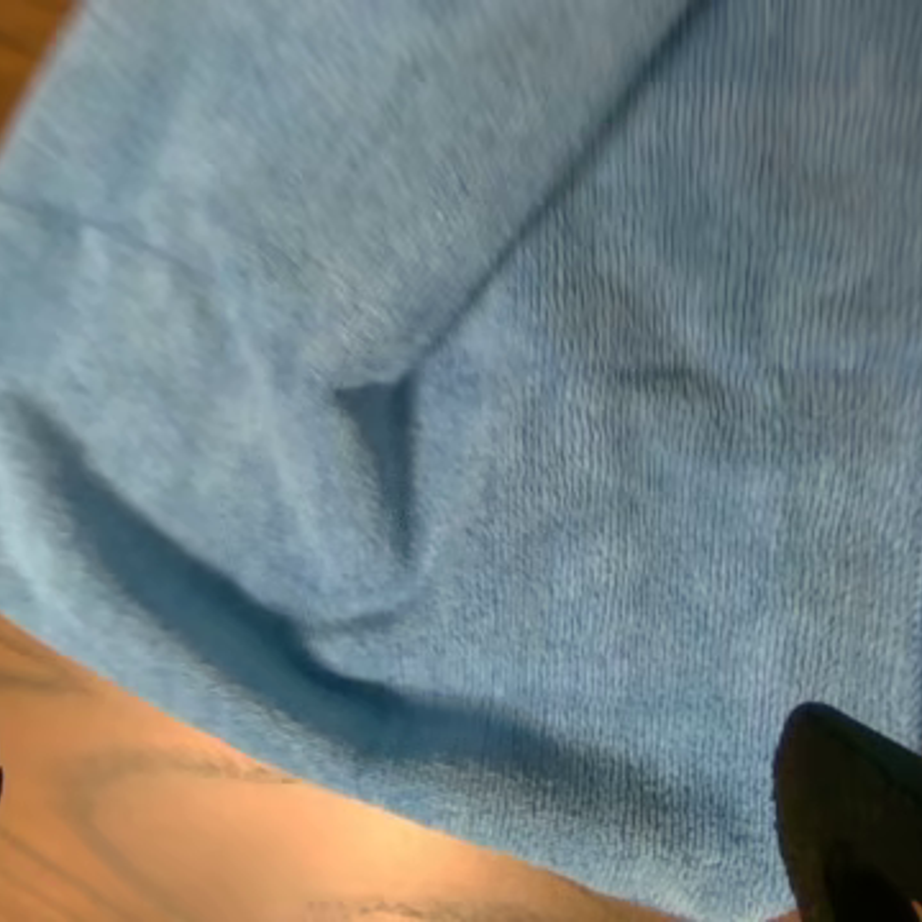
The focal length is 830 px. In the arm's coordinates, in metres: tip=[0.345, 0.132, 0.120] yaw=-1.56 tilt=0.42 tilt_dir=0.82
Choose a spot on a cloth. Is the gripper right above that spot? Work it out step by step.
Cloth: pixel (421, 421)
Where the gripper would land: (530, 524)
Error right in the image ≈ -0.030 m
Error up in the image ≈ 0.026 m
Image right, in the arm's axes = (cos(yaw), sin(yaw)) = (cos(-1.56), sin(-1.56)) = (0.011, -1.000)
Image up, in the arm's axes = (-sin(yaw), cos(yaw)) = (1.000, 0.011)
Move = error right · image right + error up · image up = -0.030 · (0.011, -1.000) + 0.026 · (1.000, 0.011) = (0.026, 0.030) m
Goal = tip + move = (0.345, 0.132) + (0.026, 0.030) = (0.371, 0.162) m
Distance to move = √(0.026² + 0.030²) = 0.040 m
Lined up (within 0.02 m)? 0.040 ≥ 0.02, so no
